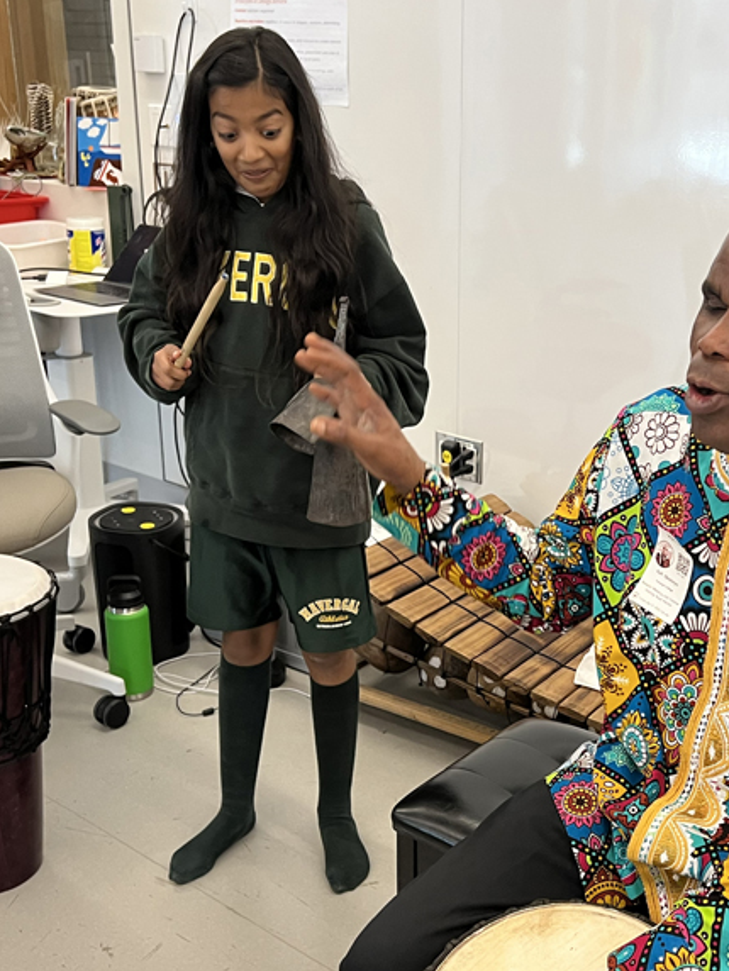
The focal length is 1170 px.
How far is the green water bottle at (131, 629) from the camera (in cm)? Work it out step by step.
Endpoints: (123, 575), (133, 699)
True size ~ 30.4 cm
Size in pixels = sqrt((133 - 123)**2 + (699 - 575)**2) = 124 px
Depth = focal length * true size / size in pixels = 1170 * 30.4 / 124 = 286.8 cm
